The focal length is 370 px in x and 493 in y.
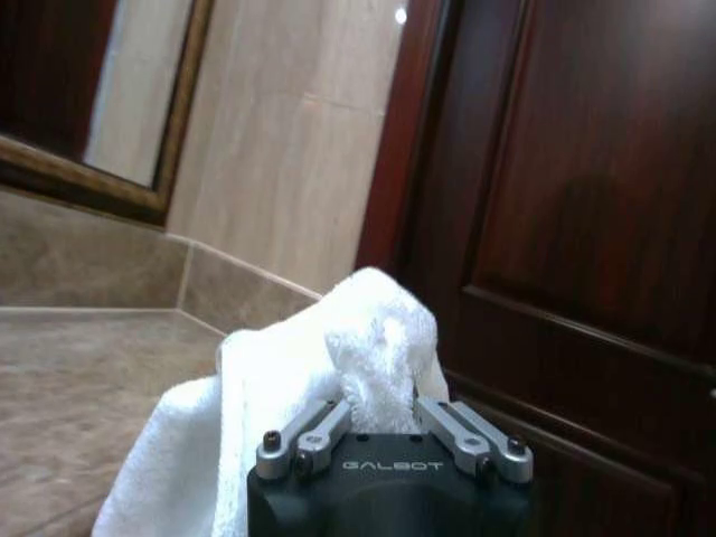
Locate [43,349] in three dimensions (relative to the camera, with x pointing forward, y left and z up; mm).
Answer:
(427, 380, -67)

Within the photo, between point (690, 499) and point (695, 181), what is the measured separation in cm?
39.8

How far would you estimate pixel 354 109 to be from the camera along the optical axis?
2.331ft

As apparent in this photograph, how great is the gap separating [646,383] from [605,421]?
8.2cm

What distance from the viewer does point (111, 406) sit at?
0.378m

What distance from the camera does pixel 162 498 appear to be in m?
0.189

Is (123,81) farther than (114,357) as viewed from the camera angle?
Yes

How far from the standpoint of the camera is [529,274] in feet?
2.256

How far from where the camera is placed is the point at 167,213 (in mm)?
694

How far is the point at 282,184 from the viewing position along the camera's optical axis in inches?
29.18

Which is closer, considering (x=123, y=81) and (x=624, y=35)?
(x=624, y=35)

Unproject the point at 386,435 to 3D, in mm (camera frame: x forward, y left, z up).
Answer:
(150, -10, -50)

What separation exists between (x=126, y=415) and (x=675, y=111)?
0.900 m

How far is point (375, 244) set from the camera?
2.145ft

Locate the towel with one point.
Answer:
(324, 393)

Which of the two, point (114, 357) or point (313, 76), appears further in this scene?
point (313, 76)

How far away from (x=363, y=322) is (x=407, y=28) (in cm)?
59.5

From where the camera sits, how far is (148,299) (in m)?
0.690
